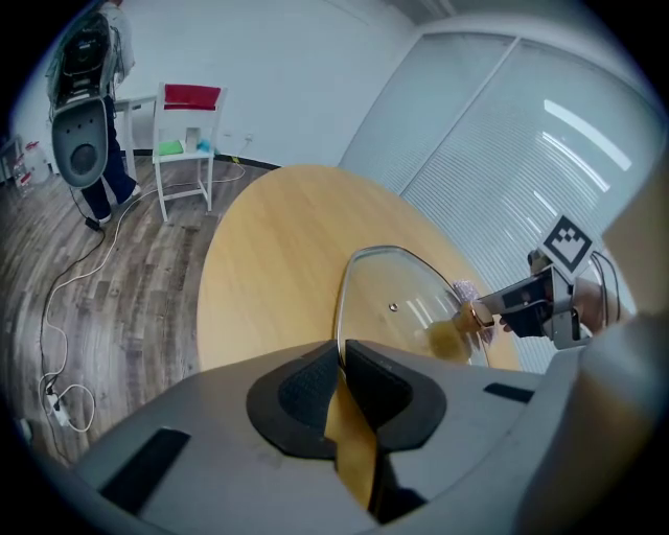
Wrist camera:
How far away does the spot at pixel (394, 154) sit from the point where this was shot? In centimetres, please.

Close to 109.2 centimetres.

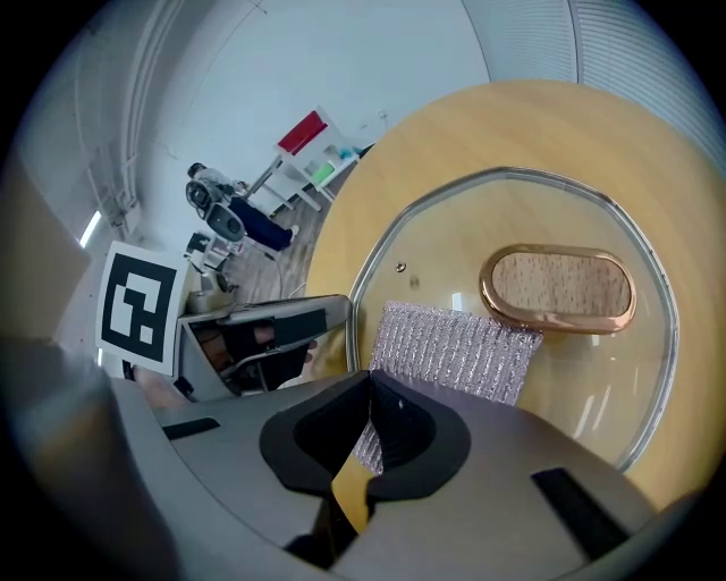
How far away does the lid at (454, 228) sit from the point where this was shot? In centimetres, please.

Close to 15.2 centimetres.

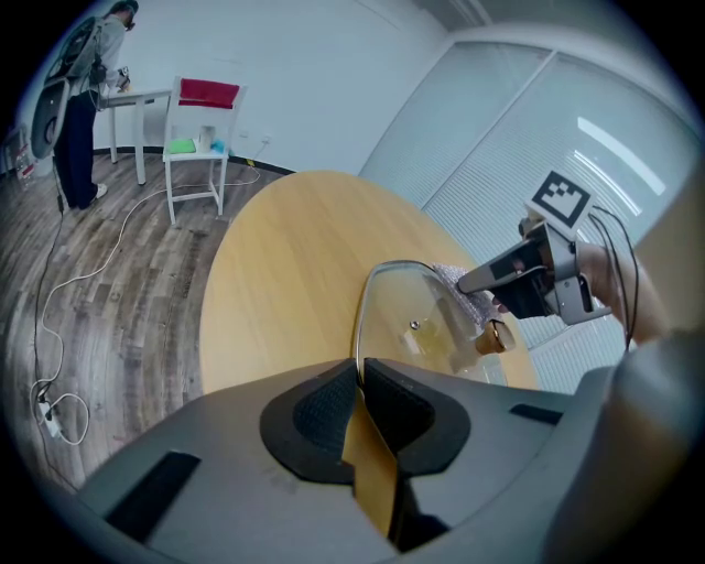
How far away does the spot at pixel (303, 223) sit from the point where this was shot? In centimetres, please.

Close to 18.8 centimetres.

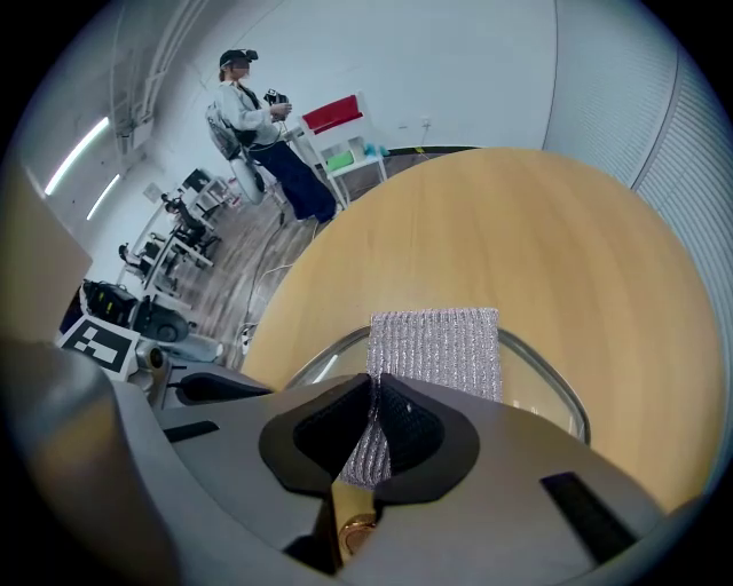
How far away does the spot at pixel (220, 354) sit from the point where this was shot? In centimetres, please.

Close to 121.5 centimetres.

